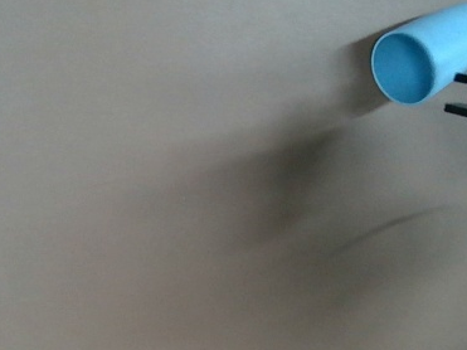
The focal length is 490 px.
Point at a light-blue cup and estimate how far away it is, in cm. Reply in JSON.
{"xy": [417, 58], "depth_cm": 47.4}
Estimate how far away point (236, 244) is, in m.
0.550
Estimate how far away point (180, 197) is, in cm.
52.1
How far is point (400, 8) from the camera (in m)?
0.510
